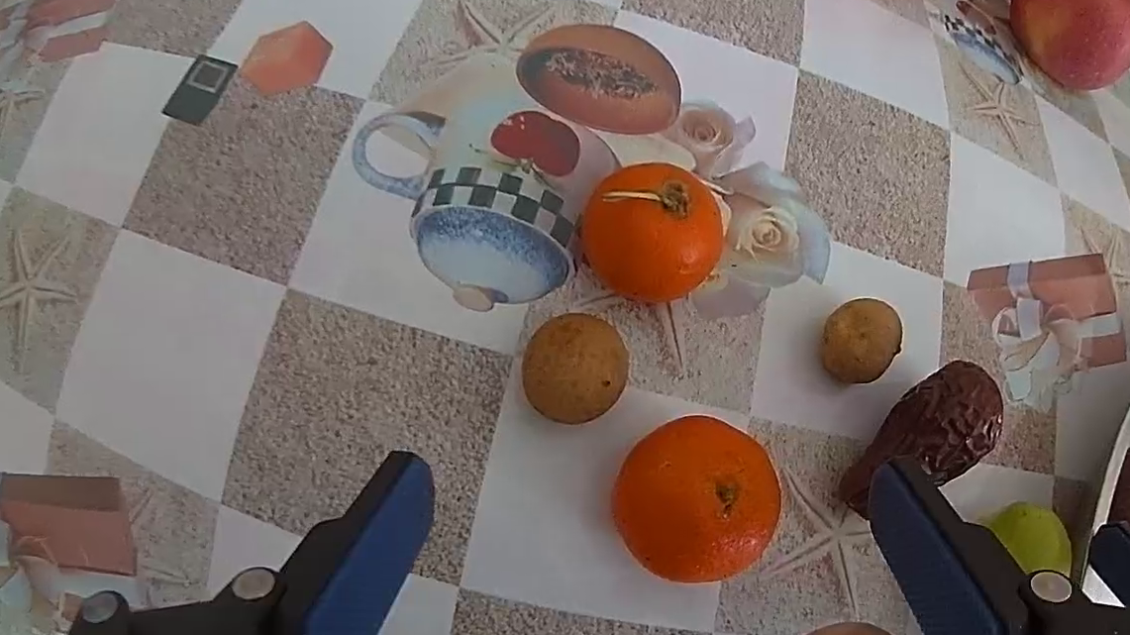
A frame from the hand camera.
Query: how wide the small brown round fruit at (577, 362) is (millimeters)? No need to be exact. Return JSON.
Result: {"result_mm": 24}
